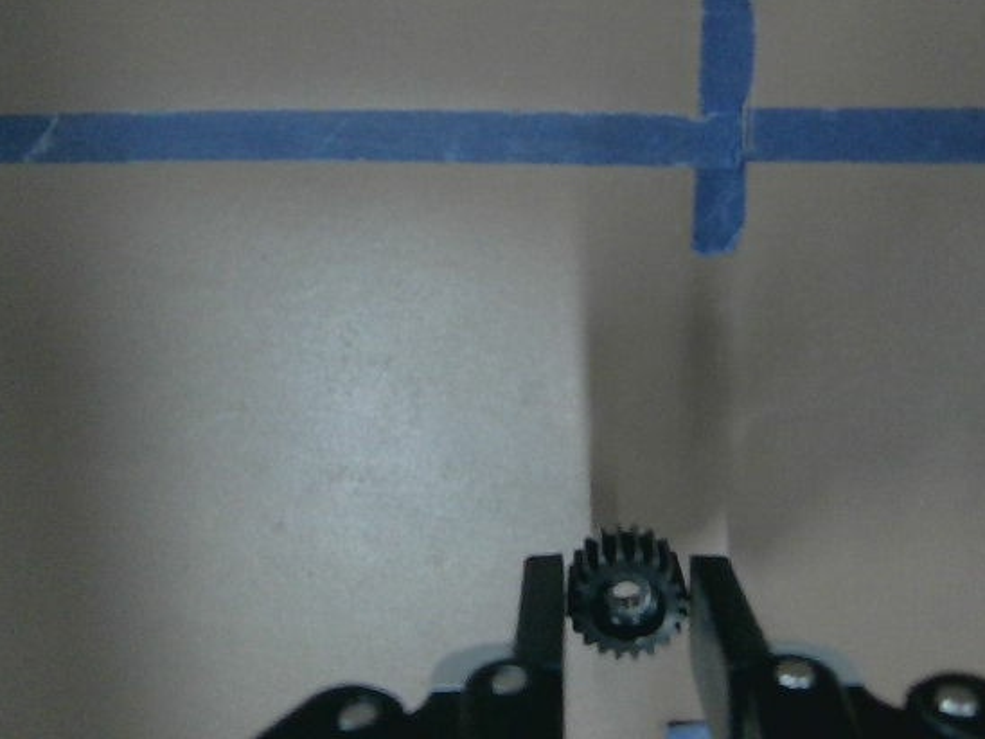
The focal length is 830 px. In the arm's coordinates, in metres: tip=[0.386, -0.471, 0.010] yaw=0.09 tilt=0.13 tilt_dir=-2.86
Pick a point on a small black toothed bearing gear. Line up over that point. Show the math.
Small black toothed bearing gear: at (626, 581)
Spot straight below the gripper: (628, 614)
Offset right in the picture ~ 0.000 m
Offset up in the picture ~ 0.010 m
Picture right, in the arm's axes = (cos(yaw), sin(yaw)) = (cos(0.09), sin(0.09)) = (0.996, 0.090)
Picture up, in the arm's axes = (-sin(yaw), cos(yaw)) = (-0.090, 0.996)
Move = offset right * picture right + offset up * picture up = 0.000 * (0.996, 0.090) + 0.010 * (-0.090, 0.996) = (-0.001, 0.010) m
Target = tip + move = (0.386, -0.471) + (-0.001, 0.010) = (0.385, -0.461) m
Distance to move = sqrt((-0.001)**2 + 0.010**2) = 0.010 m
Lined up to begin with (within 0.02 m)? 0.010 < 0.02, so yes
